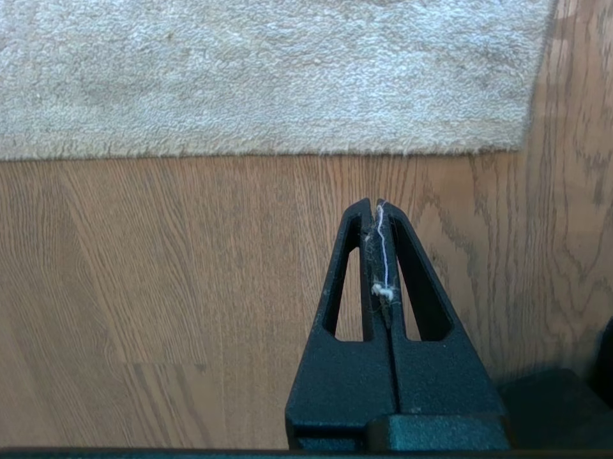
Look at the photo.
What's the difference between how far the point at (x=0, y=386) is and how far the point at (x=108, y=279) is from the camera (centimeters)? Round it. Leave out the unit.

9

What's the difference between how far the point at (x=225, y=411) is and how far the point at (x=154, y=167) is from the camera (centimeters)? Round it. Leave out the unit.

14

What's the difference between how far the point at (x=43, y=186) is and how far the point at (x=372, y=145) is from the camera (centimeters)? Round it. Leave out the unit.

8

